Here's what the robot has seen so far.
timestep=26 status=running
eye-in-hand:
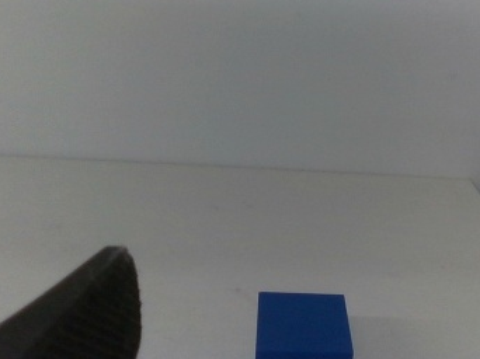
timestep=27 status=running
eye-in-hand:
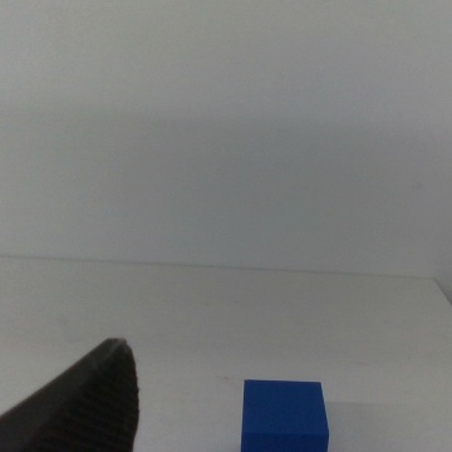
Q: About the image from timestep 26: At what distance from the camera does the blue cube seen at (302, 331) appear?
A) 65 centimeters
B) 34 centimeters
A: B
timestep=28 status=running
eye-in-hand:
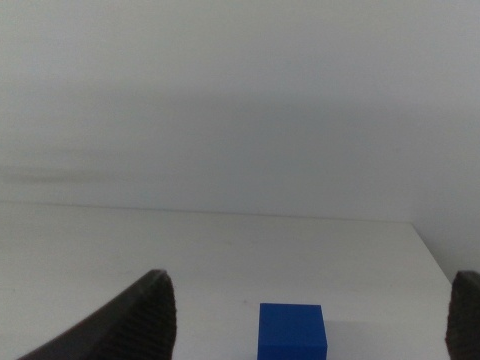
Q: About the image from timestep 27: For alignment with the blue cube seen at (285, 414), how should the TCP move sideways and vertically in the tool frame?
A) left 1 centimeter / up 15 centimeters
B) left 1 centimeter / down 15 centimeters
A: B
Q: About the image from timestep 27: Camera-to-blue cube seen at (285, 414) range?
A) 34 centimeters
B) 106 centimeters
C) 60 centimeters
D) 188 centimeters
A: A
